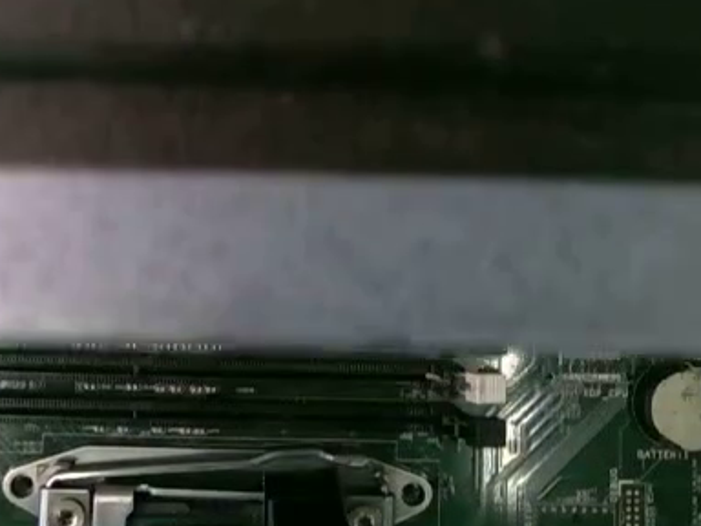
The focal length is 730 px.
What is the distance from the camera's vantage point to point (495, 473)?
18.5 cm

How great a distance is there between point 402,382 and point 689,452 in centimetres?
7.4

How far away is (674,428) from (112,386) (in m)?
0.135

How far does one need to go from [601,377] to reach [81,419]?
12.7cm

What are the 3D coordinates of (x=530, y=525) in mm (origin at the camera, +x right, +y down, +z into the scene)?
(43, 64, 187)

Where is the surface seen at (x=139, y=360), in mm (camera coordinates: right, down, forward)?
(-50, 23, 168)

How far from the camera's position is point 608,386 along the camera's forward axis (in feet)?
0.620

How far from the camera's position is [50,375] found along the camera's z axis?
6.60 inches

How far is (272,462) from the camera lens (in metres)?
0.175

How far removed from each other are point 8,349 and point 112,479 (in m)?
0.039

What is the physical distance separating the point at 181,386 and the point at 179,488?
24mm

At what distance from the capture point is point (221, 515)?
0.556 ft

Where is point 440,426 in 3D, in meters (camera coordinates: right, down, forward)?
(0.021, 0.039, 0.182)

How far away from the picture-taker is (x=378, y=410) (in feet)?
0.587

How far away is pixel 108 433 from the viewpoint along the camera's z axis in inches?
6.70

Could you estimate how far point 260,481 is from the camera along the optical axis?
0.569 ft

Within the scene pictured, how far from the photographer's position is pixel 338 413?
0.583 feet
